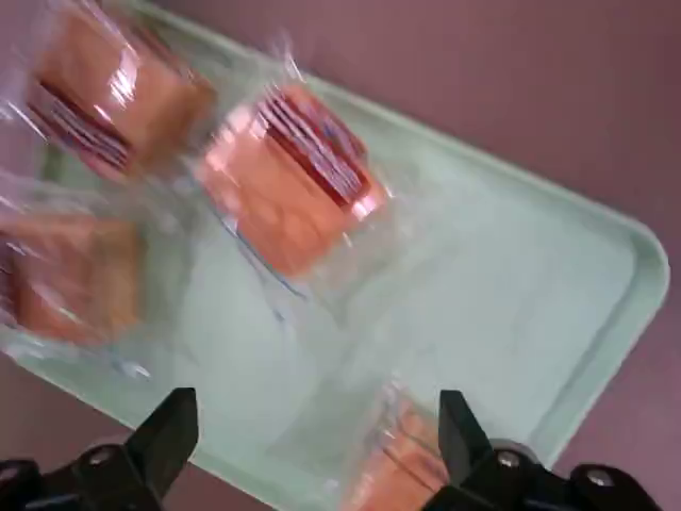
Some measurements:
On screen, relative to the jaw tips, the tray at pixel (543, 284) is higher.
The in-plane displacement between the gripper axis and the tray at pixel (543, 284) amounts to 12.1 centimeters to the right and 2.7 centimeters up.
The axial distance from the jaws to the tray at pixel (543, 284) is 8.4 centimeters.
